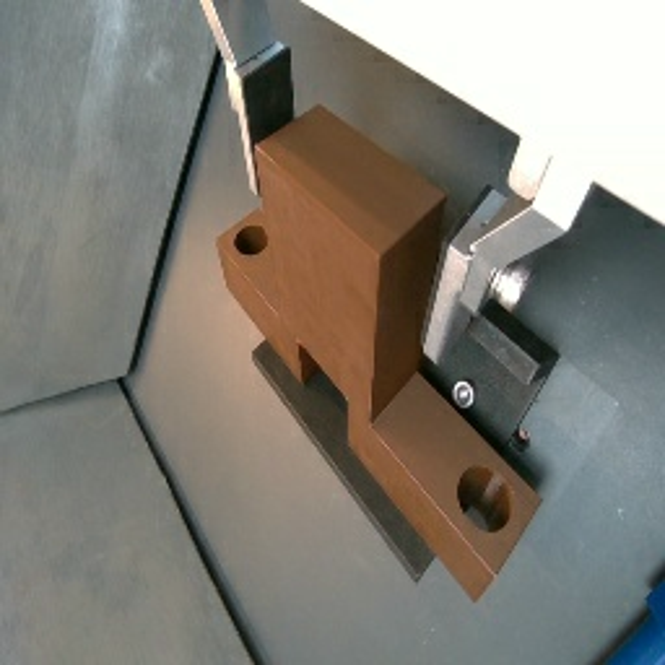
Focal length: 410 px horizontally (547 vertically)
point 536,388 depth estimate: 16.6 cm.
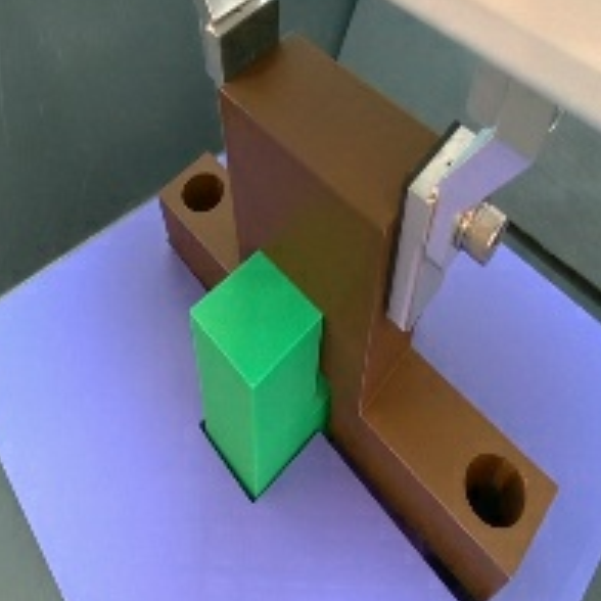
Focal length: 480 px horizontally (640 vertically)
point 53,68 depth estimate: 26.9 cm.
